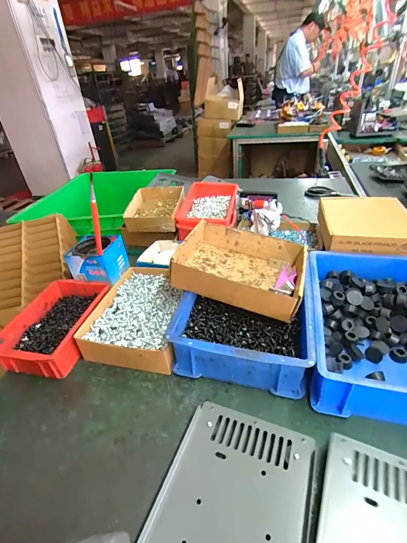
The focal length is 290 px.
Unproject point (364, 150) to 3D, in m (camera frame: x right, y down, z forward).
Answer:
(1.042, -0.781, 1.896)

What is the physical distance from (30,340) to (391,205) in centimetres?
83.8

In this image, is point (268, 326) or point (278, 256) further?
point (278, 256)

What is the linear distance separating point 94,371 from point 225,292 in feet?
0.832

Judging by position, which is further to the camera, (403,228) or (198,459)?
(403,228)

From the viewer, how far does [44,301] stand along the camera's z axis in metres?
0.578

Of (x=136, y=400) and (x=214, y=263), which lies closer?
(x=136, y=400)

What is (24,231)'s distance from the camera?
0.814 metres

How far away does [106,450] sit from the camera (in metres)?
0.378

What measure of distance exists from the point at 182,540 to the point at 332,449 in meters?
0.191

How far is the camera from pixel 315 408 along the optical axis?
39.6 cm

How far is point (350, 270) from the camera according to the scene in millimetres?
586

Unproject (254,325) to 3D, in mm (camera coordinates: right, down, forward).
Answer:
(85, 90, 489)

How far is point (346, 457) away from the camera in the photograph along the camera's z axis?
1.113 feet

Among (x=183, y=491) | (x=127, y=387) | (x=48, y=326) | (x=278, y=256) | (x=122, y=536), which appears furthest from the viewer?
(x=278, y=256)

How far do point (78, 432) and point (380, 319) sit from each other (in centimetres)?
49.7

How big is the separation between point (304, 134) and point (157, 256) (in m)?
2.022

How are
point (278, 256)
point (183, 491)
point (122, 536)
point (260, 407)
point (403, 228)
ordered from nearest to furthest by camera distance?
point (122, 536) → point (183, 491) → point (260, 407) → point (278, 256) → point (403, 228)

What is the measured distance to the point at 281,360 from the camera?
374mm

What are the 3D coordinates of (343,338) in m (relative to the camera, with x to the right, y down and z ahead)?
(0.232, 0.112, 0.485)

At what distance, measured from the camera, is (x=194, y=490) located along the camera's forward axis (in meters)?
0.323

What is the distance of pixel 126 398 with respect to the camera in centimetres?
43.8
